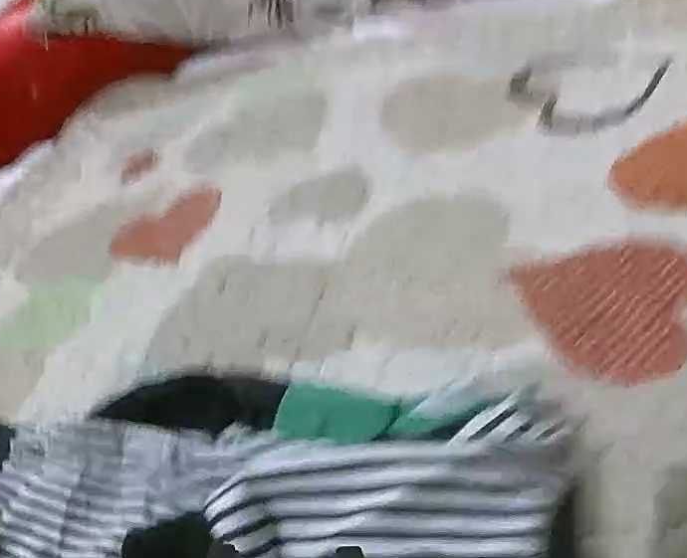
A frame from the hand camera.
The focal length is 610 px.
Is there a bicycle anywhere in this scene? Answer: No, there isn't.
Out of pixel (x=212, y=479) and pixel (x=676, y=180), which one is the farther away? Answer in a sentence. Answer: I think pixel (x=676, y=180).
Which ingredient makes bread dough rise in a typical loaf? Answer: Yeast.
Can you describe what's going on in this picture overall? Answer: A slightly blurry close view shows a pale fabric surface decorated with rounded shapes and hearts in beige, coral, orange and light green. Striped fabric, along with some black and green material, lies at the bottom. Something bright red shows at the upper left.
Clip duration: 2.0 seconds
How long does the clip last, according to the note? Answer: The clip lasts 2.0 seconds.
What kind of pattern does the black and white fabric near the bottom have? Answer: It has black and white stripes.
